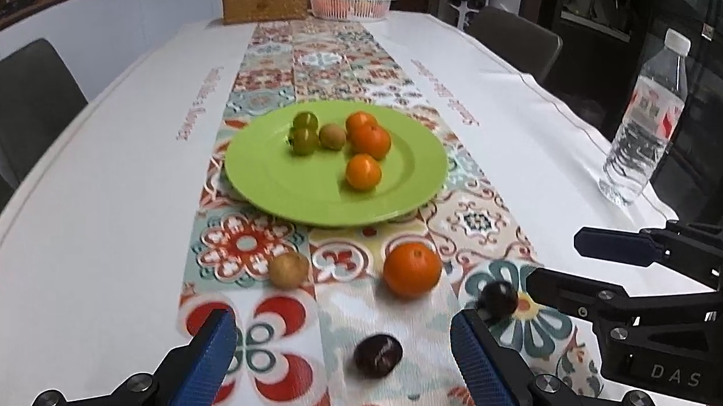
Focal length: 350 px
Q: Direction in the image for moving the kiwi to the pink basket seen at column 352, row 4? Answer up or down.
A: up
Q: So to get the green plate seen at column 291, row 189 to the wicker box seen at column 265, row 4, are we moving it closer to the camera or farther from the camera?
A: farther
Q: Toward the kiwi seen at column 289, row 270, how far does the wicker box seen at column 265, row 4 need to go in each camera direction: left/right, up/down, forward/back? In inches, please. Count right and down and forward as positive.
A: +7.5, +26.2, -24.8
